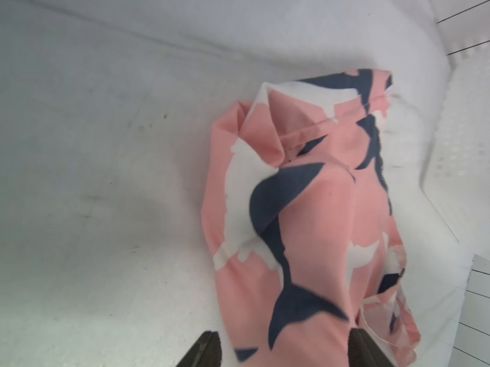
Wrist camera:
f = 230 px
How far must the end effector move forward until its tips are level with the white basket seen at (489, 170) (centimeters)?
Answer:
Approx. 17.0 cm.
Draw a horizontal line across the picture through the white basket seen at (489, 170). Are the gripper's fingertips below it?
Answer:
Yes.
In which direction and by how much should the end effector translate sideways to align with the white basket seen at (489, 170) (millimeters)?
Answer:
Right: 228 mm.
